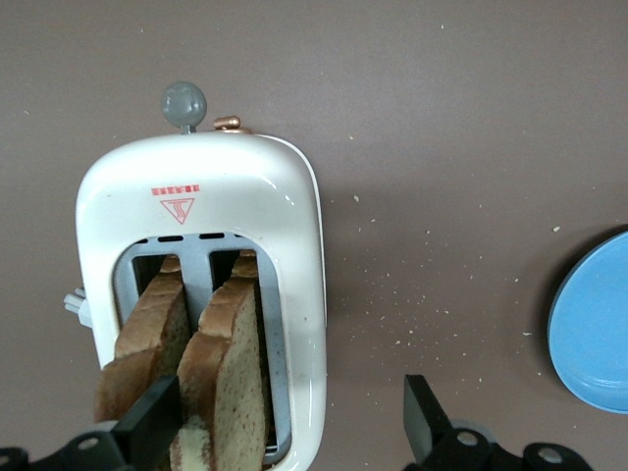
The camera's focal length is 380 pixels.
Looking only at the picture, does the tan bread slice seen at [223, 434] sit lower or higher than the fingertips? lower
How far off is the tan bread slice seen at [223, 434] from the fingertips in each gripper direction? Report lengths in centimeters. left by 2.8, down by 1.6, back by 1.2
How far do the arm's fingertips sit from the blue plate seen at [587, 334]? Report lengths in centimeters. 36.0
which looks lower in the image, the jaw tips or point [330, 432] point [330, 432]
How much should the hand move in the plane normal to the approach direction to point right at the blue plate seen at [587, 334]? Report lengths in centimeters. right by 28.4, down by 5.3
